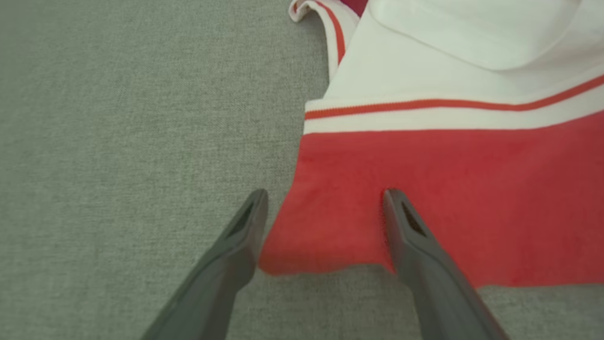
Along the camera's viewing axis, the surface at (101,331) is 4.3 in out.
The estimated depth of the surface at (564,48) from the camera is 3.9 in.
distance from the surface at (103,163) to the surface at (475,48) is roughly 6.7 in
